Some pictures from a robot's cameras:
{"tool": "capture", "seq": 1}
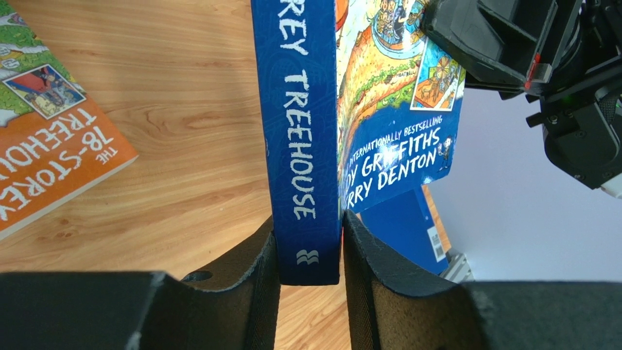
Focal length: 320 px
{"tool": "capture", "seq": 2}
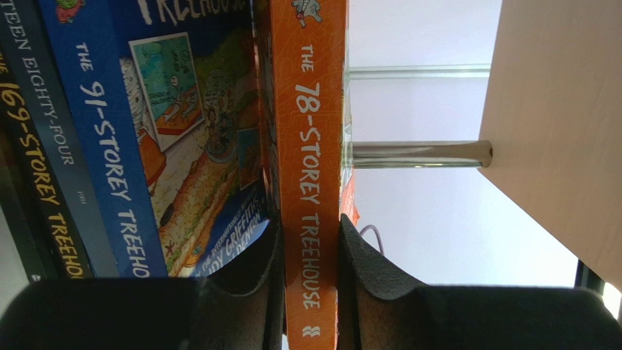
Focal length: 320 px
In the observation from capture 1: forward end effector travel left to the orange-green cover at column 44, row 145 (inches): 4
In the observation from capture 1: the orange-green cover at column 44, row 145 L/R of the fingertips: left
